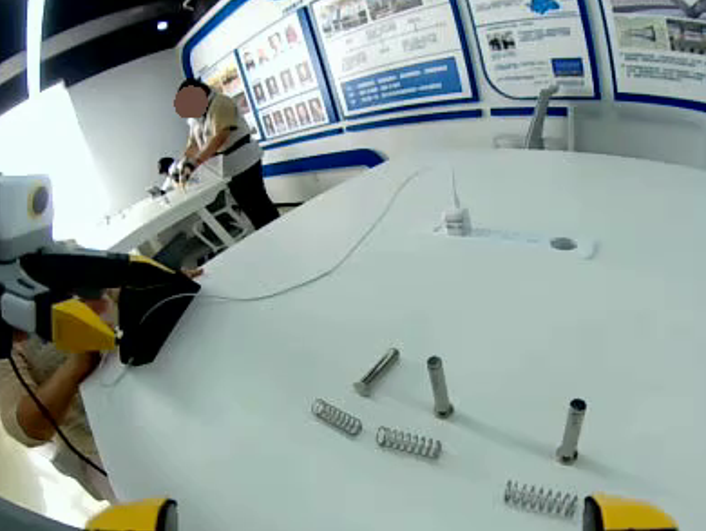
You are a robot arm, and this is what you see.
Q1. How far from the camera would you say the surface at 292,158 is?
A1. ~365.8 centimetres.

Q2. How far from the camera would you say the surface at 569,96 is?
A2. ~171.4 centimetres.

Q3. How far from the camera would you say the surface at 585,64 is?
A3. ~154.2 centimetres.

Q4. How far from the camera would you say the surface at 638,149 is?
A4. ~75.9 centimetres.

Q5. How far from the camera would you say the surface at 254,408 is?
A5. ~35.8 centimetres.

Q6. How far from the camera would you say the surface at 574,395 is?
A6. ~25.8 centimetres.

